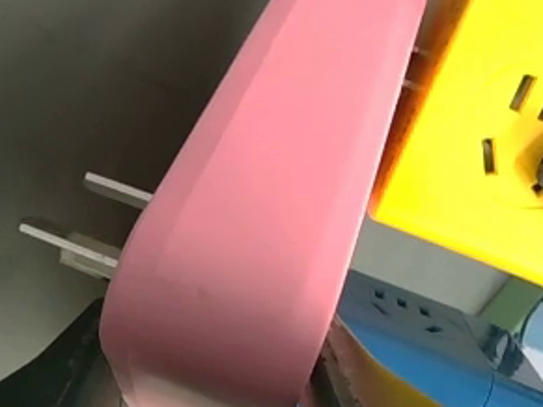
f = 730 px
Input: Which of these is closer to the viewer: point (415, 23) or point (92, 340)?
Output: Looks like point (92, 340).
Input: What's the depth to point (461, 139) (inches)?
Output: It's 6.0 in away.
Input: What's the depth of point (252, 383) in this frame (inches)?
Output: Maybe 4.2 in.
Input: Checking: how far is point (234, 111) from my camera right now (inches)?
Output: Roughly 4.8 in.
